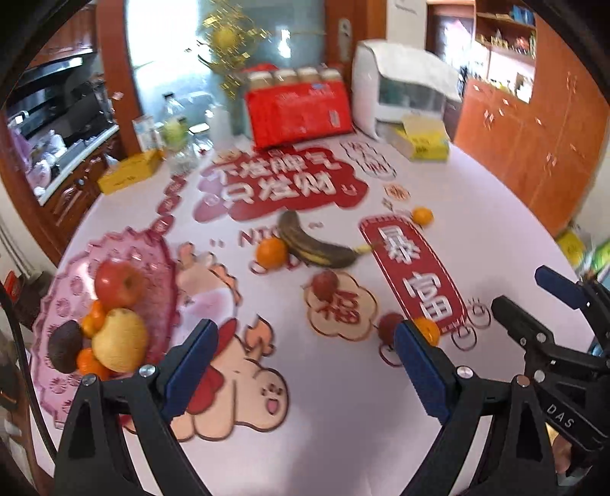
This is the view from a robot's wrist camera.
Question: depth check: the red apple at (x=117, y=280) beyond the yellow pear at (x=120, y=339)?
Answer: yes

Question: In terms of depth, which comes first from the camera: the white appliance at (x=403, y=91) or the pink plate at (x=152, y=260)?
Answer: the pink plate

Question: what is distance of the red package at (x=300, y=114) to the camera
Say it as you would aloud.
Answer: fifty centimetres

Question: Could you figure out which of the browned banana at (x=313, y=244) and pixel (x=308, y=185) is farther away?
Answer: pixel (x=308, y=185)

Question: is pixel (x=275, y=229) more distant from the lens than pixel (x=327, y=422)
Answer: yes

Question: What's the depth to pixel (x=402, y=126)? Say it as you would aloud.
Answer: fifty-two centimetres

